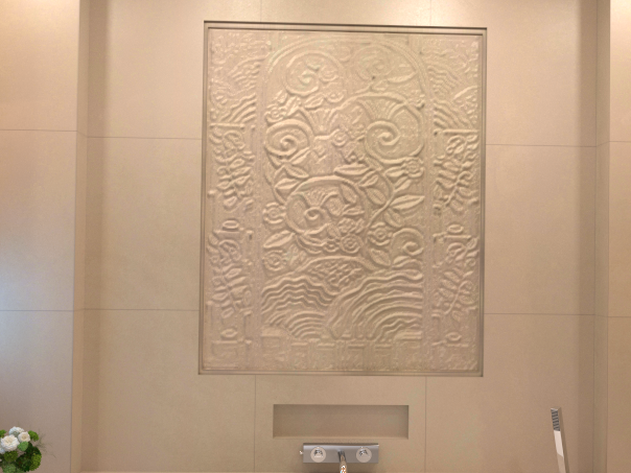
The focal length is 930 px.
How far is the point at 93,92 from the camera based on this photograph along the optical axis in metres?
3.48

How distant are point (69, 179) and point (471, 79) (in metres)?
1.54

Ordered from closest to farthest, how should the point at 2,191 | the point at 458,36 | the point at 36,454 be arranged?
1. the point at 36,454
2. the point at 2,191
3. the point at 458,36

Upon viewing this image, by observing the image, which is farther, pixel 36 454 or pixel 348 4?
pixel 348 4

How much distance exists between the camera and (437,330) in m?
3.50

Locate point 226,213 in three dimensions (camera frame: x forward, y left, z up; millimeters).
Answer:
(3504, 336, 86)

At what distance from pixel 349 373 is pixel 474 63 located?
127cm

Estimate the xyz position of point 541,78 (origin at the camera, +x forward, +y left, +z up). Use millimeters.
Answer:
(3506, -861, 600)

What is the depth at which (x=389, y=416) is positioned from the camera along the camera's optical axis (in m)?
3.50

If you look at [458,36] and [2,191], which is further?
[458,36]

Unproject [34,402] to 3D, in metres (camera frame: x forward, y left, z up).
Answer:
(3.30, 0.99, -0.59)

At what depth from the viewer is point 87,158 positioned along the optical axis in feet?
11.4

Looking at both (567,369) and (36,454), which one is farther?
(567,369)

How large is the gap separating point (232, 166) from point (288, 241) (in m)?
0.35

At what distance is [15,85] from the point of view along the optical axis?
10.9 feet

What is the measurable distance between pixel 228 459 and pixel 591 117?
1.89 m

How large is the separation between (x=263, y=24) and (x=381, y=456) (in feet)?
5.53

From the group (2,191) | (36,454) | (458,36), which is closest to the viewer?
(36,454)

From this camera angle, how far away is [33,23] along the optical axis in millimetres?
3336

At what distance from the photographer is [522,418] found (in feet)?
11.4

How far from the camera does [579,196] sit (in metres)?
3.50

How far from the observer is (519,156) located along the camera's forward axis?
3.50 meters

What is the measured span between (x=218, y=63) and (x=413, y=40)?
29.3 inches
